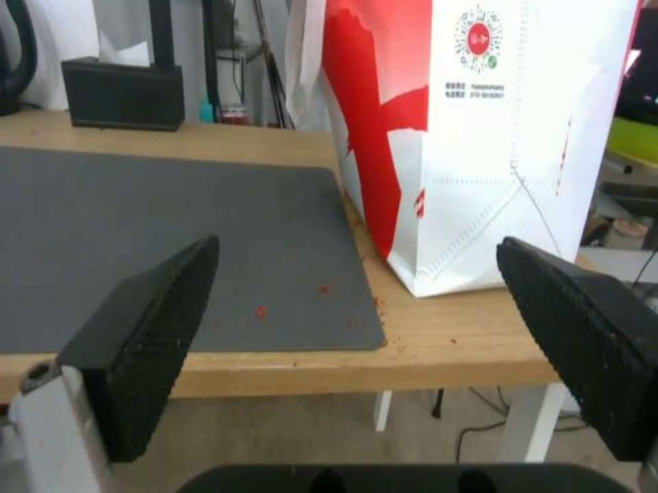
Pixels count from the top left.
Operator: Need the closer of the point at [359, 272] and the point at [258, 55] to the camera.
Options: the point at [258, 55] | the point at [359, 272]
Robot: the point at [359, 272]
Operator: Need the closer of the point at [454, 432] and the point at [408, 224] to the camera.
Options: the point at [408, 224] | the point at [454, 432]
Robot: the point at [408, 224]
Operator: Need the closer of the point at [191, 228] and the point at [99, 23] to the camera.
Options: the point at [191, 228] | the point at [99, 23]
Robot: the point at [191, 228]
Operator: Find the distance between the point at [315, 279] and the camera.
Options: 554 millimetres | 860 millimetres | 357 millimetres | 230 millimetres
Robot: 357 millimetres
